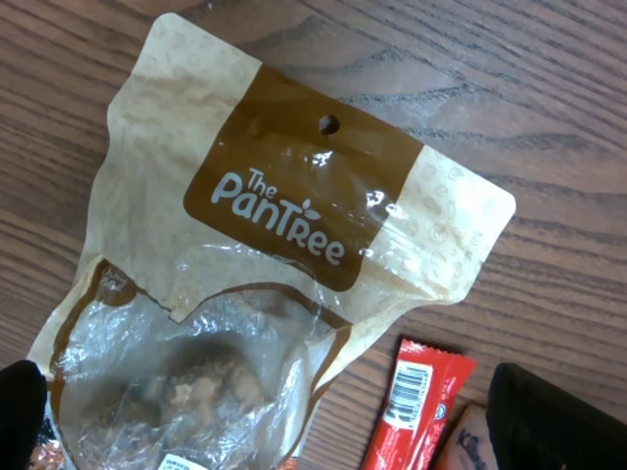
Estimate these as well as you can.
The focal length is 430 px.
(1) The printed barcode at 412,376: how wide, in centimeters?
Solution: That'd be about 1.5 cm.
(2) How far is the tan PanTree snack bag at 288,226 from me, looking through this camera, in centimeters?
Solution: 15.4 cm.
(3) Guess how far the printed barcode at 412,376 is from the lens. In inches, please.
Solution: 7.4 in from the camera.
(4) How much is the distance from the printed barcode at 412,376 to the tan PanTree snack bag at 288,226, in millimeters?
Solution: Close to 95 mm.
